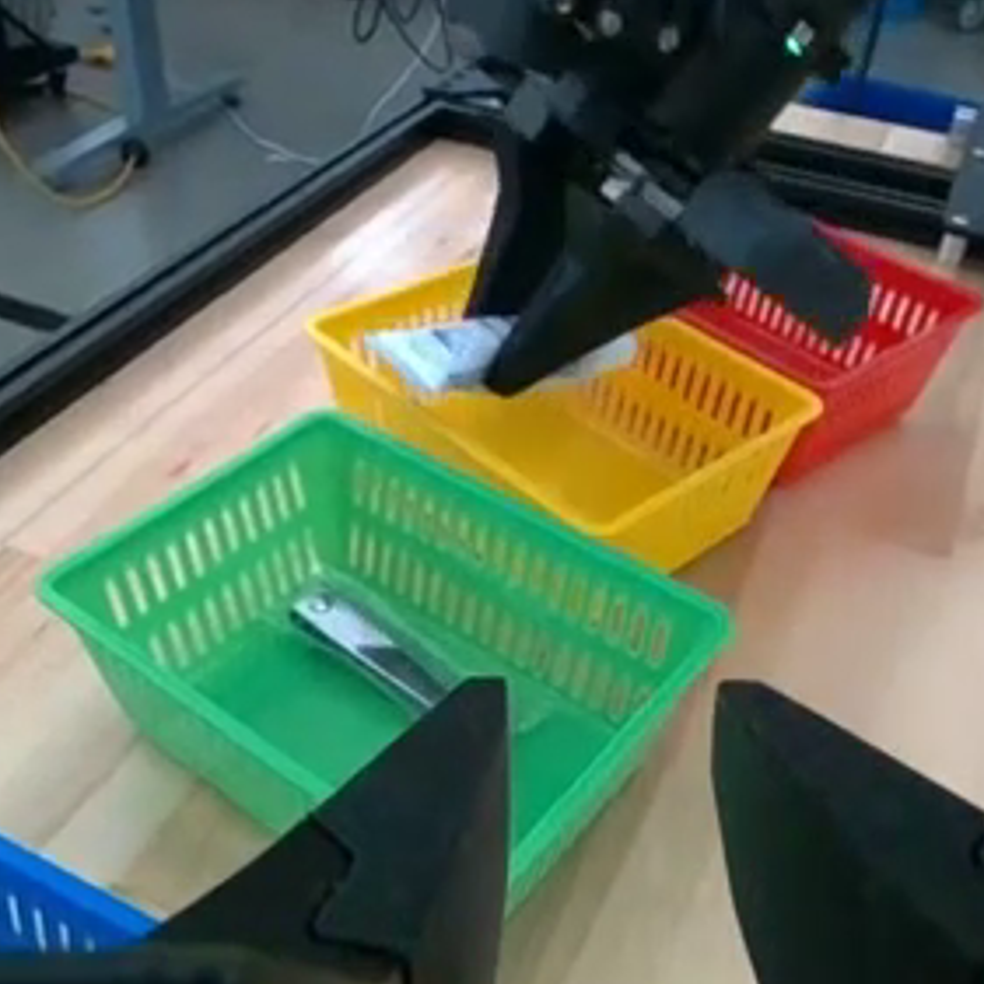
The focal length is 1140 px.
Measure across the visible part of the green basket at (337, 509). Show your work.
Actual size ≈ 11.6 cm
Edge pixels: (274, 831), (452, 474)
Size in pixels = √((452 - 274)² + (831 - 474)²) = 399 px
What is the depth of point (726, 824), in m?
0.10
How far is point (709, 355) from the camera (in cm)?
41.5
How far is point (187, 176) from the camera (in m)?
2.67
